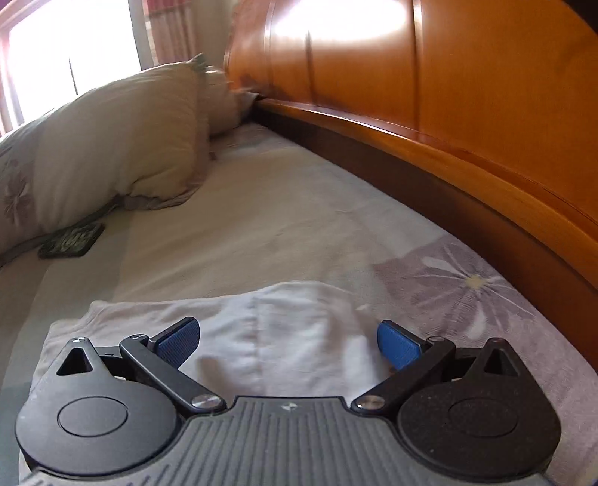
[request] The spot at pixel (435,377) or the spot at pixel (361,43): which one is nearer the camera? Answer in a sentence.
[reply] In this photo, of the spot at pixel (435,377) and the spot at pixel (361,43), the one closer to the camera is the spot at pixel (435,377).
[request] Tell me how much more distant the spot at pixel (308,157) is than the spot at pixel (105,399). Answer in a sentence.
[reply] The spot at pixel (308,157) sits deeper in the scene than the spot at pixel (105,399), by 38.6 centimeters.
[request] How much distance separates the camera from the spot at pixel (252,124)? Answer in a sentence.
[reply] The spot at pixel (252,124) has a depth from the camera of 75.2 centimeters.
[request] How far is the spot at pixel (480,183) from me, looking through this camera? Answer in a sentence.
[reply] In camera coordinates, the spot at pixel (480,183) has a depth of 17.4 centimeters.
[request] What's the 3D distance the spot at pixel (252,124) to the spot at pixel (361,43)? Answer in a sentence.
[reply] The direct distance between the spot at pixel (252,124) and the spot at pixel (361,43) works out to 54.1 centimeters.
